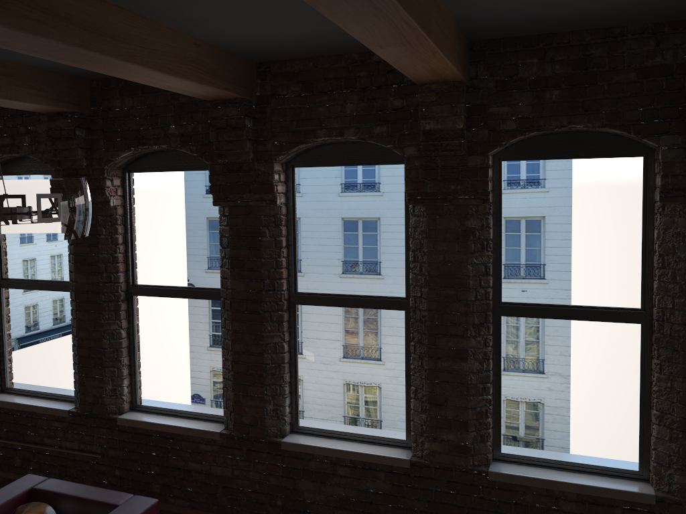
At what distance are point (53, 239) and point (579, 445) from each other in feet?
10.8

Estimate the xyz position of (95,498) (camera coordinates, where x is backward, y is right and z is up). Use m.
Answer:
(-3.69, -1.54, -1.68)

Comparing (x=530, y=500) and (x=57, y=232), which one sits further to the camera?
(x=530, y=500)

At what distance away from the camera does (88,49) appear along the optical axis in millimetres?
2666

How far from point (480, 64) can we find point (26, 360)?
462 cm

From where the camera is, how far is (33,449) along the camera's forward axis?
5145 millimetres

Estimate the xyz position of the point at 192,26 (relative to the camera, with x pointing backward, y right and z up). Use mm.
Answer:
(-3225, -817, 1105)

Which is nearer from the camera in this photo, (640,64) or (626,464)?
(640,64)

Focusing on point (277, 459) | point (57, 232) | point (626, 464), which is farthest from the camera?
point (277, 459)

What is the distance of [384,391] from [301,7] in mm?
2618

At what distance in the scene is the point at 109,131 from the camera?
15.1 feet

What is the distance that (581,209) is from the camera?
3.69 meters

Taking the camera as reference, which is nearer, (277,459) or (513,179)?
(513,179)

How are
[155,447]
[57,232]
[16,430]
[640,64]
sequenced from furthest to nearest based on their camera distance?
1. [16,430]
2. [155,447]
3. [640,64]
4. [57,232]

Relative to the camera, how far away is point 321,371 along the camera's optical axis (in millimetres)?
4344

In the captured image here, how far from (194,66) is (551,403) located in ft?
9.95

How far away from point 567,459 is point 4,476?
472 centimetres

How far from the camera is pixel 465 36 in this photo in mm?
3491

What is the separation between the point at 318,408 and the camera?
4.37m

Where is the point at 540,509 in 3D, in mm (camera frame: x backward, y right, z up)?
(-3698, 1229, -1747)

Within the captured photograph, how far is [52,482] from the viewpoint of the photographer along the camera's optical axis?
3.90 m

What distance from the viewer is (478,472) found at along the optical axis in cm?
383

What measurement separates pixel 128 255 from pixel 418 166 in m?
2.56
